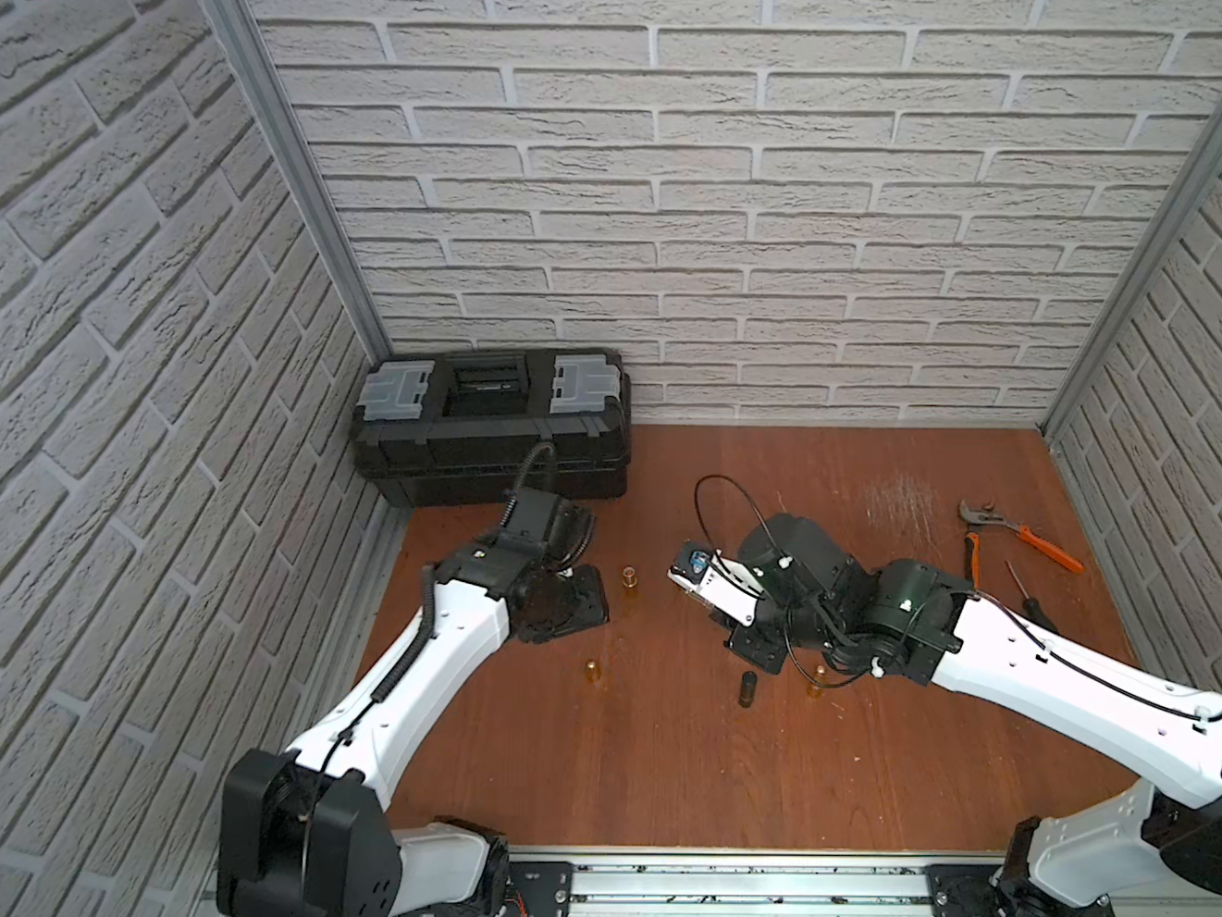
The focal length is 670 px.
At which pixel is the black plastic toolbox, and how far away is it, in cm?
(454, 425), 99.0 cm
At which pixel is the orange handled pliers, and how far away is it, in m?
(984, 517), 1.087 m
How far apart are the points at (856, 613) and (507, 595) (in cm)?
28.8
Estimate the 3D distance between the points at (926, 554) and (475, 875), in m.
0.755
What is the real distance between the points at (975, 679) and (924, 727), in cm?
47.6
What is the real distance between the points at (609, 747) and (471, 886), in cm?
26.0
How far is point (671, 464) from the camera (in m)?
1.194
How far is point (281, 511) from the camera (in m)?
0.879
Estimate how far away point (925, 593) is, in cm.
49.7
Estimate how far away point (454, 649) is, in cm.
50.5
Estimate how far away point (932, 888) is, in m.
0.762
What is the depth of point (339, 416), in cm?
102.3
